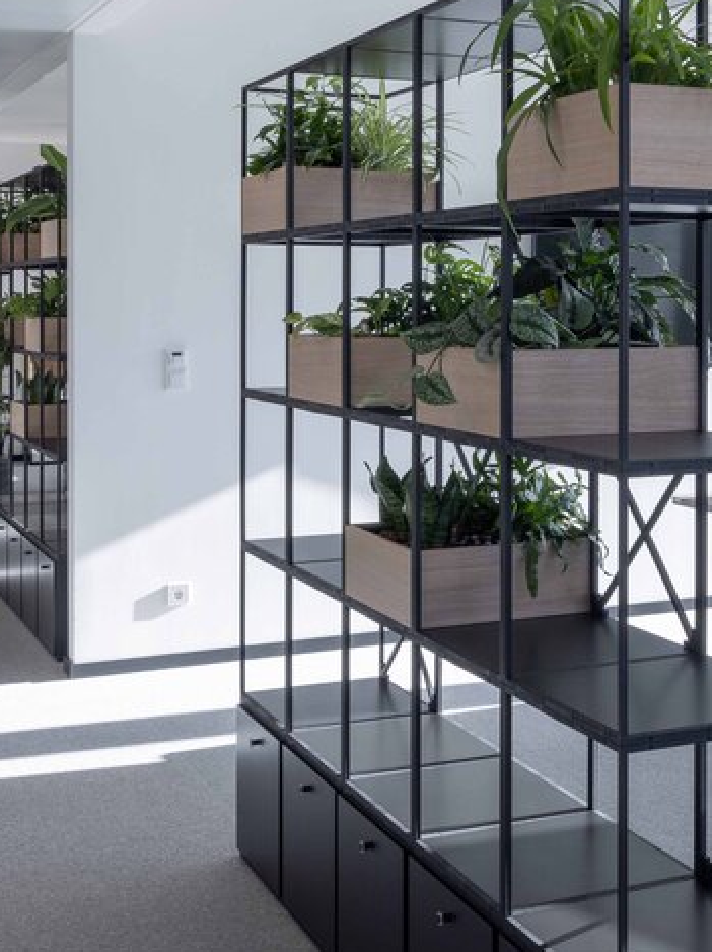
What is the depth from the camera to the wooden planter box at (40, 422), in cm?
699.0
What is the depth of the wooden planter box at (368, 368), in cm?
351.2
